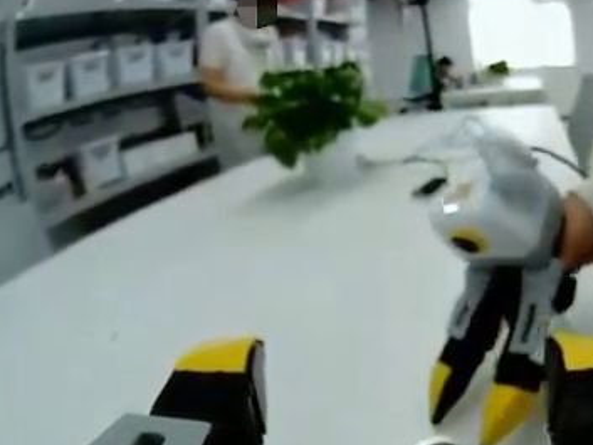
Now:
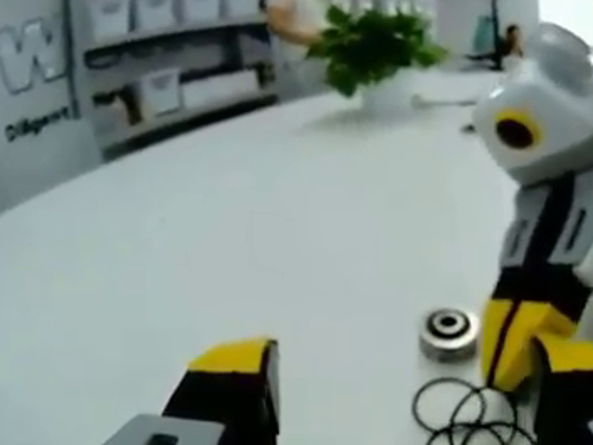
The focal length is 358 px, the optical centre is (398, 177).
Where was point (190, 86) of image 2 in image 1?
[131, 153]
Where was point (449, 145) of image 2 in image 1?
[397, 212]
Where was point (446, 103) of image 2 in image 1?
[390, 161]
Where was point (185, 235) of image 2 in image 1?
[142, 357]
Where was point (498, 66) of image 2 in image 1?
[436, 104]
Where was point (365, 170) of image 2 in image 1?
[318, 259]
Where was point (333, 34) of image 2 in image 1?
[269, 100]
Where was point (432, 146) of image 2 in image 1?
[385, 219]
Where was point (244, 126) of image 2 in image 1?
[186, 204]
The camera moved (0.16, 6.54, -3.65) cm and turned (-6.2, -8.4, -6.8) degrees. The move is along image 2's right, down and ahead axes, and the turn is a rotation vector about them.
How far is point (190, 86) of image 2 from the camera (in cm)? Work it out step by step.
Match in image 1: (131, 153)
Lens distortion: too large to triangulate
Depth by eye ≈ 215.1 cm
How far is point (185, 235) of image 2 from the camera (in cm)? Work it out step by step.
Match in image 1: (142, 357)
Lens distortion: too large to triangulate
Depth by eye ≈ 39.7 cm
